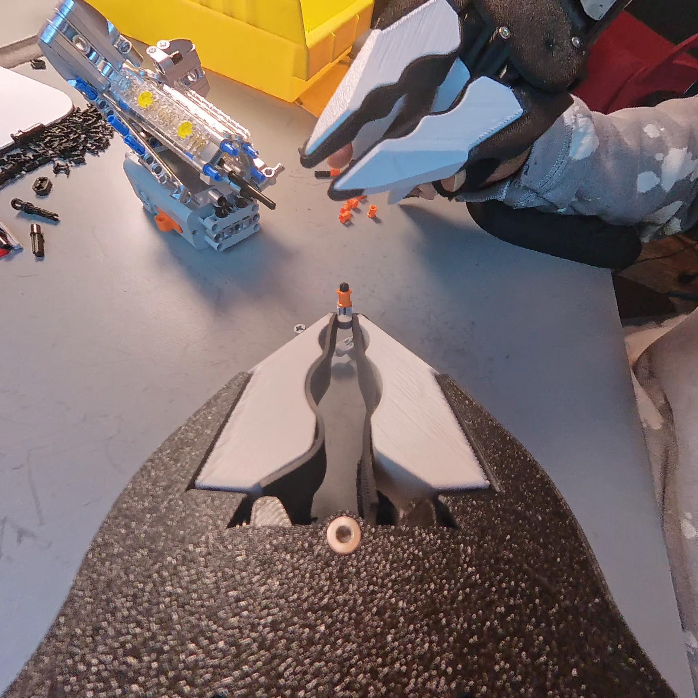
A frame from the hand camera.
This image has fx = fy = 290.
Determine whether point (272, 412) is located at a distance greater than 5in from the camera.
No.
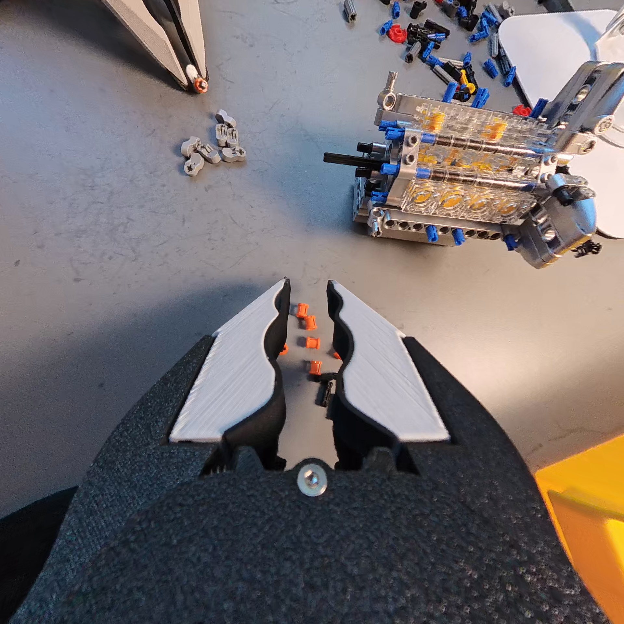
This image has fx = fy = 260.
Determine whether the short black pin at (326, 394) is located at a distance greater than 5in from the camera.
Yes.
